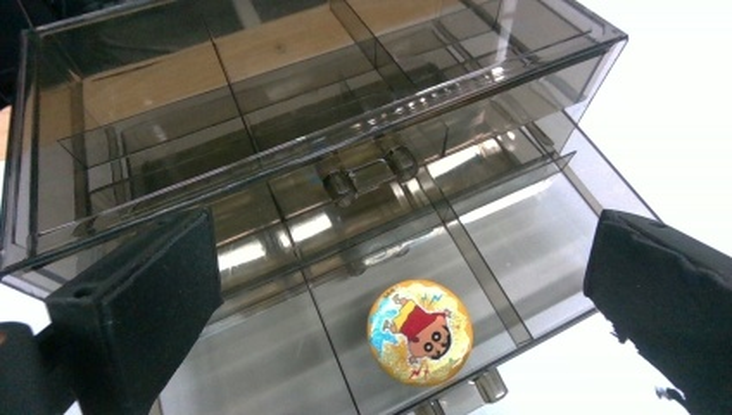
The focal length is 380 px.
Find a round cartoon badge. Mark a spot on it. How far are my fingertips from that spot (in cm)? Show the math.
Where the fingertips would meet: at (400, 229), depth ≈ 11.2 cm
Round cartoon badge: at (420, 327), depth ≈ 15.6 cm
Ahead = object depth - fingertip depth = 15.6 - 11.2 = 4.4 cm
Right of the fingertips ≈ 1.3 cm
Down from the fingertips ≈ 4.4 cm
Total distance = √(ahead² + right² + down²) = √(4.4² + 1.3² + 4.4²) = 6.4 cm
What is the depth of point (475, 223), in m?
0.222
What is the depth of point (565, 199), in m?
0.229
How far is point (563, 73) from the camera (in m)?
0.151
